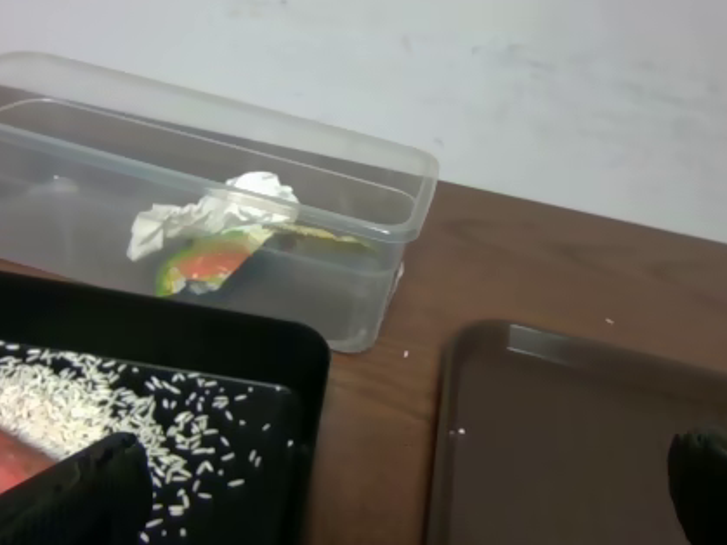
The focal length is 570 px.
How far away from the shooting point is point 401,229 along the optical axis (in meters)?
0.30

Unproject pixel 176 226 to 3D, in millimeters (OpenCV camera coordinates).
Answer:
(-109, -27, 339)

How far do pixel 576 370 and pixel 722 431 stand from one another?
10.0cm

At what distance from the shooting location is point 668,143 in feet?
1.83

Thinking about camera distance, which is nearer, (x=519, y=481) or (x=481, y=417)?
(x=519, y=481)

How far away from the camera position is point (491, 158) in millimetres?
592

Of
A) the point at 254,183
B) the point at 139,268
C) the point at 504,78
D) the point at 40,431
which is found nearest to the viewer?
the point at 40,431

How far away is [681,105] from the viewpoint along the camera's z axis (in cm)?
53.8

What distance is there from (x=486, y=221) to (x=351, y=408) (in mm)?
291

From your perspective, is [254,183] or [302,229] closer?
[302,229]

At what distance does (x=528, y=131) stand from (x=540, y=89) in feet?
0.14

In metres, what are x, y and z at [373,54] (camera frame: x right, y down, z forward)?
(0.011, -0.215, 0.553)

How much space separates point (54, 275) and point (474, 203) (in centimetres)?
37.8

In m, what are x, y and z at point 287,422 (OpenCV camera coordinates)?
(-0.040, 0.079, 0.303)

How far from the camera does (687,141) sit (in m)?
0.56

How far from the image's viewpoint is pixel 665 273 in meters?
0.52

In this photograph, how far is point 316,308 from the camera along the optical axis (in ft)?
1.13

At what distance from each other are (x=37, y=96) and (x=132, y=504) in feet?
1.38

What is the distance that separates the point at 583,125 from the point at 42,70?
1.584 feet

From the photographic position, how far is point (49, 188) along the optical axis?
339 millimetres

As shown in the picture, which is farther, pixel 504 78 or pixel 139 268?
pixel 504 78

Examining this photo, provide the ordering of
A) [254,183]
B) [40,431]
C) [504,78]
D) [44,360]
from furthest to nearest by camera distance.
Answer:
1. [504,78]
2. [254,183]
3. [44,360]
4. [40,431]

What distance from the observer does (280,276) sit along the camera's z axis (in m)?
0.34
